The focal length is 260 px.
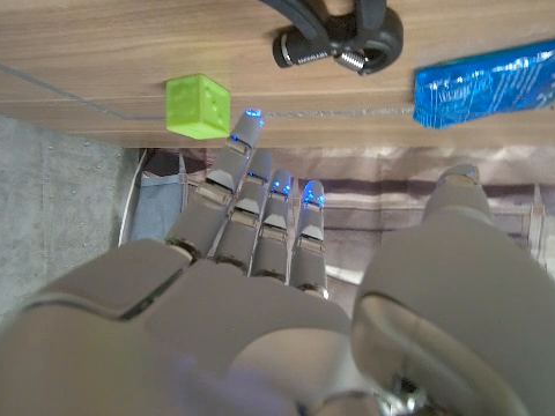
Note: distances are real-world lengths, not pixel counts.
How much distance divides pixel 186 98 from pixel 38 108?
317mm

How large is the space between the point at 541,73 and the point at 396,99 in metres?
0.145

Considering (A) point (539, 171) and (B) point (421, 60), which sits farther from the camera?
(A) point (539, 171)

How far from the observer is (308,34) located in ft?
0.605

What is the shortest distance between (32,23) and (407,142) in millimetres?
610

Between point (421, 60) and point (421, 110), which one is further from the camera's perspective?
point (421, 110)

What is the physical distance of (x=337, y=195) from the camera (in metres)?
0.621

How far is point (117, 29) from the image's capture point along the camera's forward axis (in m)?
0.230

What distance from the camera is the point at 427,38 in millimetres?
213

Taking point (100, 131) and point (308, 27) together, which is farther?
point (100, 131)

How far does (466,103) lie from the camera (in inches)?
10.59

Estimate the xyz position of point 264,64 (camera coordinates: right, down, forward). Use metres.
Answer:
(-0.013, -0.136, 0.270)

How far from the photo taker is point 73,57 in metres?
0.279

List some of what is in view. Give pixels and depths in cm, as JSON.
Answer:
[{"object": "green cube", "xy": [199, 105], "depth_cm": 30.3}, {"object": "blue gel bag", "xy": [522, 72], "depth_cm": 22.7}, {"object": "grip strengthener", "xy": [335, 43], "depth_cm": 19.4}]

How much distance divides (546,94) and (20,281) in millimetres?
875

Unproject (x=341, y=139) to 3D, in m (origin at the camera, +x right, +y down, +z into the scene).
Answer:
(0.144, -0.141, 0.566)

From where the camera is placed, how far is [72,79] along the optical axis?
33.3cm

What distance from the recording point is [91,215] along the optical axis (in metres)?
0.695
